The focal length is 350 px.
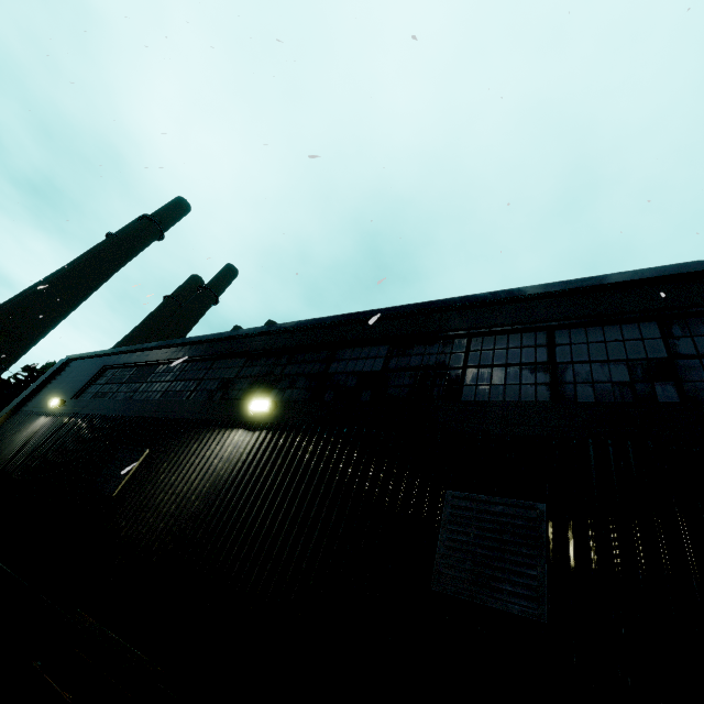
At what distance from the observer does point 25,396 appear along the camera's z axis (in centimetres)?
1330

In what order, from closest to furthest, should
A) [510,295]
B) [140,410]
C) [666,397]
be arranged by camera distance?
[666,397]
[510,295]
[140,410]

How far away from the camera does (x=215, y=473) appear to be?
601cm

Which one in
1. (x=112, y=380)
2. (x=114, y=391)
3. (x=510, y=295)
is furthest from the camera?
(x=112, y=380)

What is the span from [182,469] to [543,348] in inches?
254

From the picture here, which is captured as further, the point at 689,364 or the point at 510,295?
the point at 510,295

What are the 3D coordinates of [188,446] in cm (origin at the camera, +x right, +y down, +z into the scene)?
(-320, 184, 690)

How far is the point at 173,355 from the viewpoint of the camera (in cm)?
1043

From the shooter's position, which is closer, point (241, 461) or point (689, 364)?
point (689, 364)

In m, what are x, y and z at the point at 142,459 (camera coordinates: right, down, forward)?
(-4.32, 2.21, 7.26)

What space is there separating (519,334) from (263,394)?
495 centimetres

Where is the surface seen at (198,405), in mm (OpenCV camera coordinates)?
(-3409, 1185, 7820)

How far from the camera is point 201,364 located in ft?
31.3

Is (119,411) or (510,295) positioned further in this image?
(119,411)

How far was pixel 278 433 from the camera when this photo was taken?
6.03 m

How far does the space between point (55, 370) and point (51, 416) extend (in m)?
3.96

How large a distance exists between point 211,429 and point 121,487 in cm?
206

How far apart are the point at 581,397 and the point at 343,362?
3.96 meters

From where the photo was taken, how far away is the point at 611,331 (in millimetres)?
4832

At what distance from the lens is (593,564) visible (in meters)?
3.08

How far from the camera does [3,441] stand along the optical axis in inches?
449

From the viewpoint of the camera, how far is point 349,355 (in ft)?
22.9

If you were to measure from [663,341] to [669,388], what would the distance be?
29.9 inches
